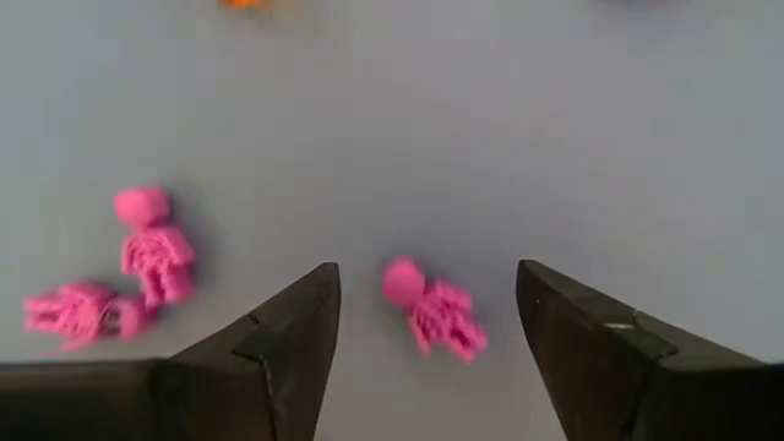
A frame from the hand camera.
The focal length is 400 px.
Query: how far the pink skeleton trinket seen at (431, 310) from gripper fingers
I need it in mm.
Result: 7 millimeters
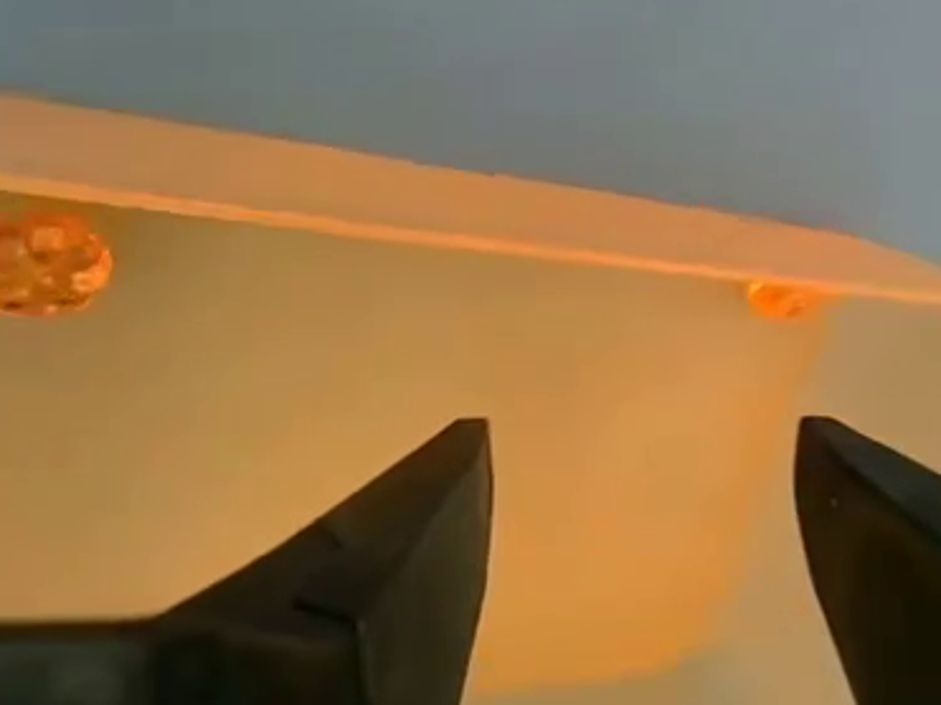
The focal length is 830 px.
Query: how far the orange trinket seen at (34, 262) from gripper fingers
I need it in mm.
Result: 125 millimeters
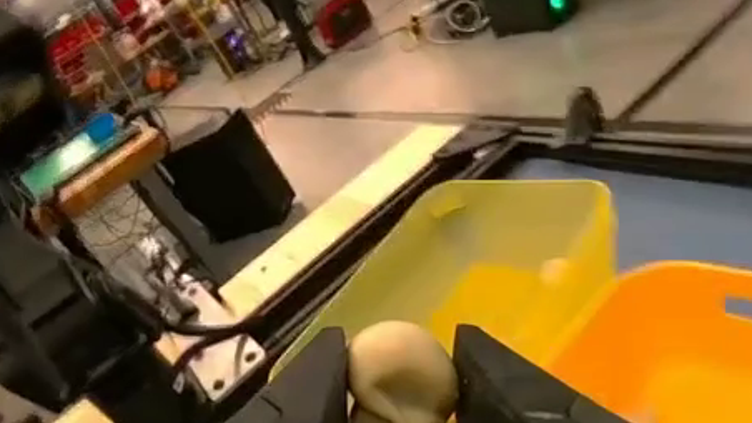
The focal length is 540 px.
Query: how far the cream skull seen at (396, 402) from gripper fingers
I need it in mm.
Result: 16 millimeters
